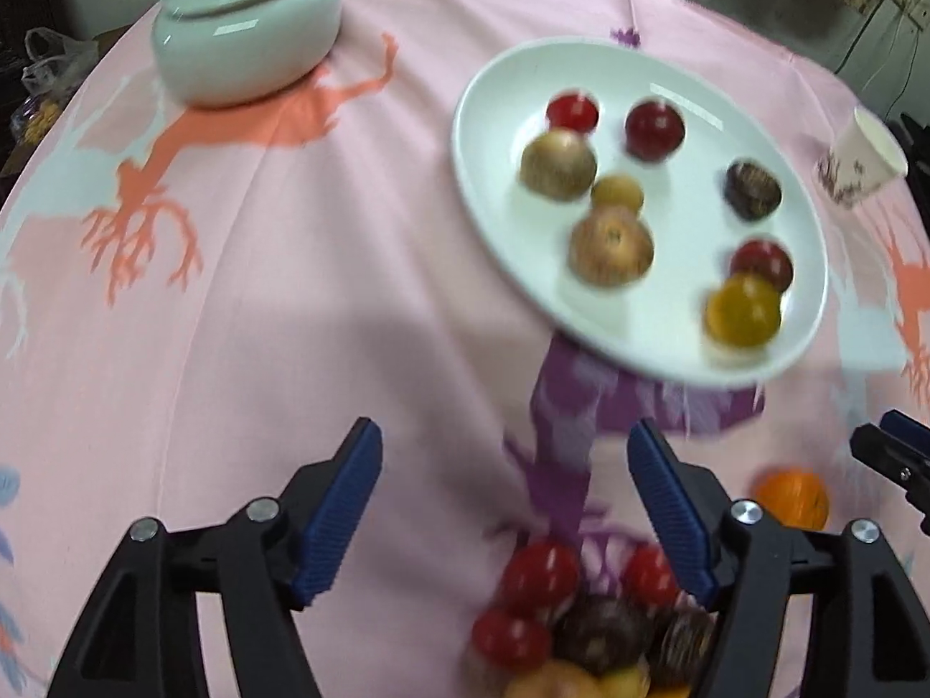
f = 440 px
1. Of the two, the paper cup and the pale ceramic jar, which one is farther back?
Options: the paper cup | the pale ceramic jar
the paper cup
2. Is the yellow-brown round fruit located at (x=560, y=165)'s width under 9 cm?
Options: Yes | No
Yes
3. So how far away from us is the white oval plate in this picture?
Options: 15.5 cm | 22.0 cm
22.0 cm
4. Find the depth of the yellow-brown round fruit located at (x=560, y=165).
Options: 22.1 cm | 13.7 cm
22.1 cm
